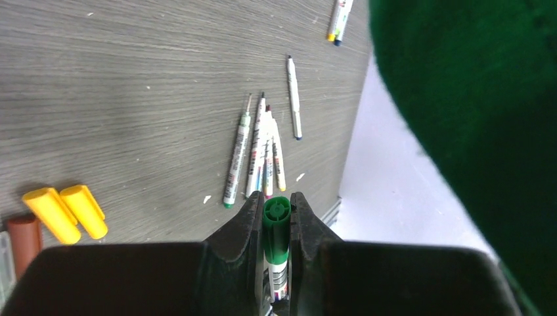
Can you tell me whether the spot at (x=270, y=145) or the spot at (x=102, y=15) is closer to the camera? The spot at (x=102, y=15).
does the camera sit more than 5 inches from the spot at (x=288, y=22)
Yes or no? Yes.
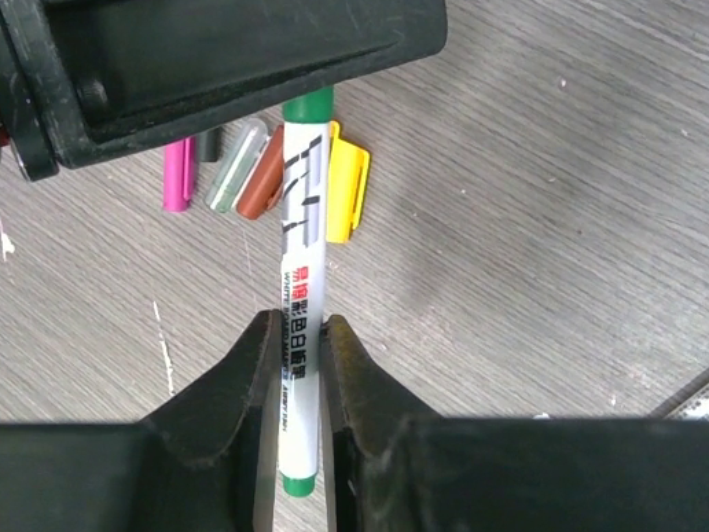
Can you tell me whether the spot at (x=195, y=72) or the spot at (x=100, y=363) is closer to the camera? The spot at (x=195, y=72).
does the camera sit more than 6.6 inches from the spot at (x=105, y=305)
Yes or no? Yes.
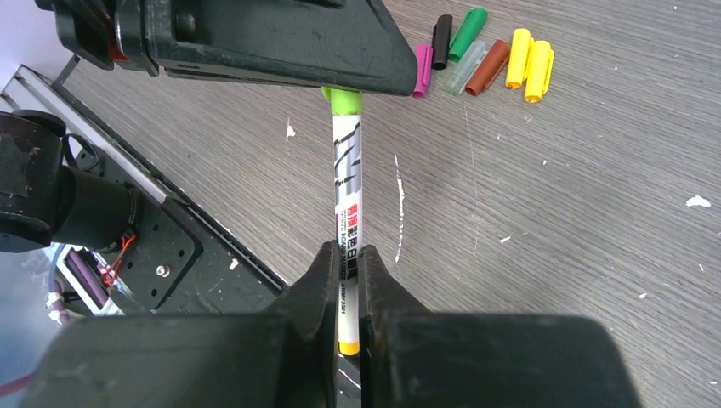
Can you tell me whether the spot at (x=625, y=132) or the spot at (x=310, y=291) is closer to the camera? The spot at (x=310, y=291).
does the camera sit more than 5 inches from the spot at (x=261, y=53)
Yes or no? No.
